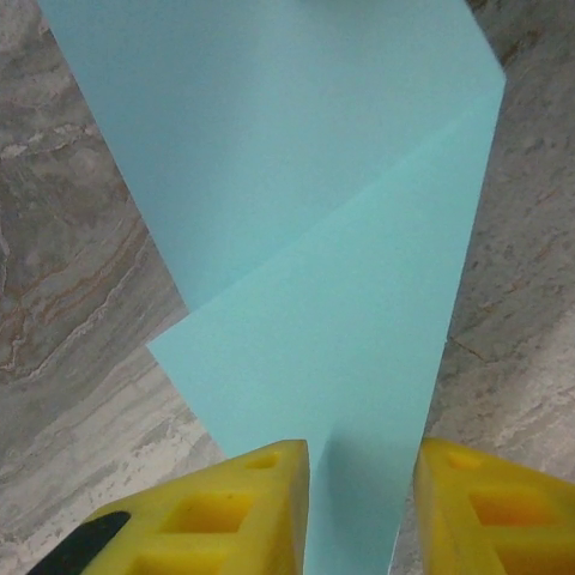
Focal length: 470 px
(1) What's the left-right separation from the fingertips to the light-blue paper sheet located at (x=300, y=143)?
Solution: 1.5 centimetres to the left
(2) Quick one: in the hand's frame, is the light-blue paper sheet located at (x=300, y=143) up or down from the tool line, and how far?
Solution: 5.3 centimetres up
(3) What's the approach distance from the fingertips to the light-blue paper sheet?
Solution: around 5.4 centimetres
